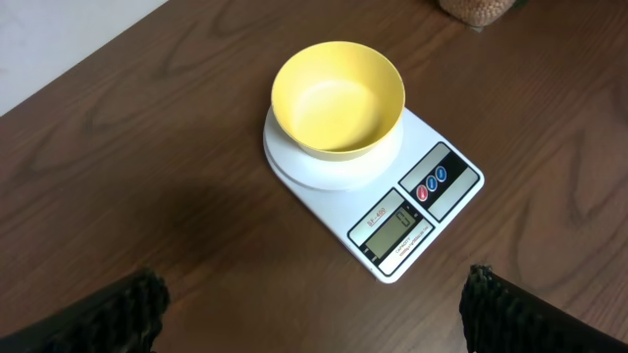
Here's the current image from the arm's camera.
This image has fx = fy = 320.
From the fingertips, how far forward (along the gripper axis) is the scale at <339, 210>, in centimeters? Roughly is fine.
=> 19
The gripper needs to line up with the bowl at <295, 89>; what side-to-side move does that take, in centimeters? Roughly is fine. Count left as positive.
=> 2
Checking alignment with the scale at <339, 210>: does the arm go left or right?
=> right
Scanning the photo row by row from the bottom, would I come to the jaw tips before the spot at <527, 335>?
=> no
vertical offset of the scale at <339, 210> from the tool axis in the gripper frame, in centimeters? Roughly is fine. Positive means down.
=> 9
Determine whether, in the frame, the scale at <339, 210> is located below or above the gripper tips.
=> above
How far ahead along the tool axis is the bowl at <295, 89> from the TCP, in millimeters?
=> 255
